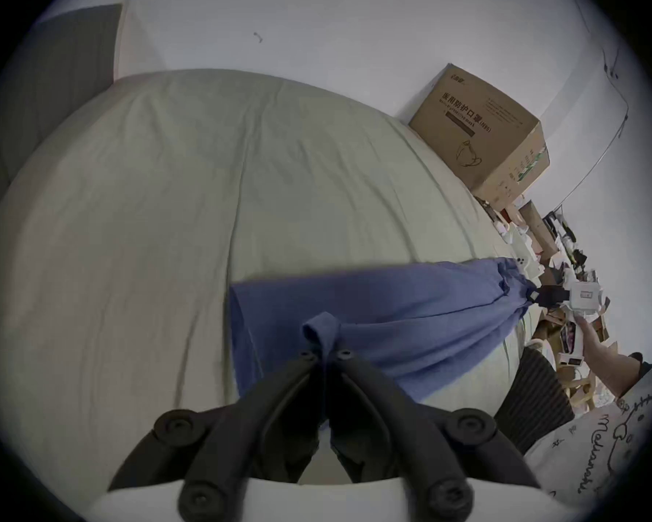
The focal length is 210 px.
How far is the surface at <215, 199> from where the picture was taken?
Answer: 7.8 in.
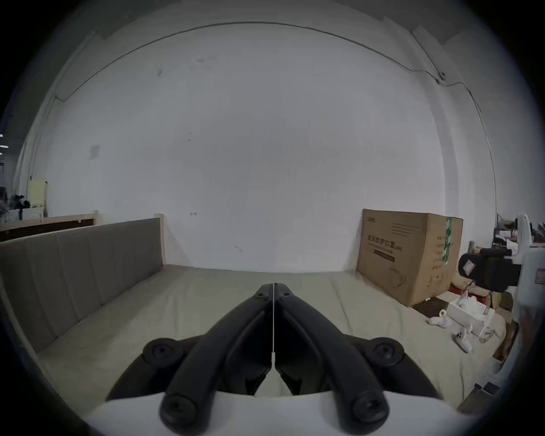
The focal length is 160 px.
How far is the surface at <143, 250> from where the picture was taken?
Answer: 30.4 in.
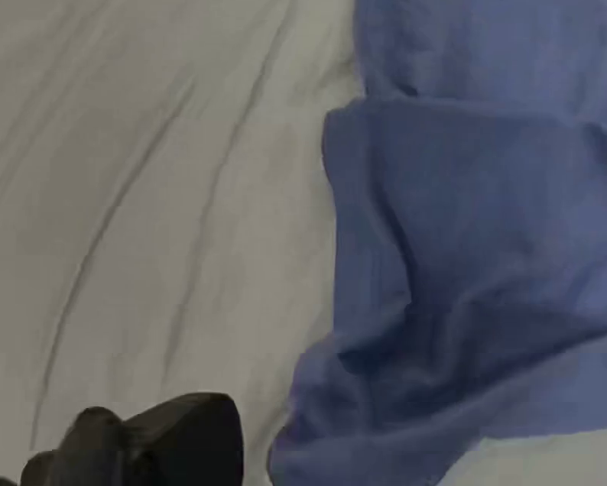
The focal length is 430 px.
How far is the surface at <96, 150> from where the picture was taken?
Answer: 7.6 in.
